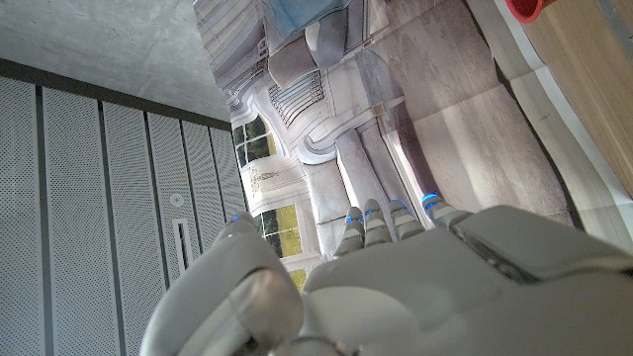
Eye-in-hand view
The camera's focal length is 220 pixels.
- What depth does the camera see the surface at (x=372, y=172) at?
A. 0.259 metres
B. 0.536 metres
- B
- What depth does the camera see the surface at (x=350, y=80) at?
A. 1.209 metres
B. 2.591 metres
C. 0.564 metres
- C
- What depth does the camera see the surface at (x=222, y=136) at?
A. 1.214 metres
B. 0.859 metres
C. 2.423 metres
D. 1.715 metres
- D
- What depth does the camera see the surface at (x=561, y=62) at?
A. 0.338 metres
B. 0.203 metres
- A
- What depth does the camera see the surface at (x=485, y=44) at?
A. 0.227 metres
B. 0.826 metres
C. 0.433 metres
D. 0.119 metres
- C
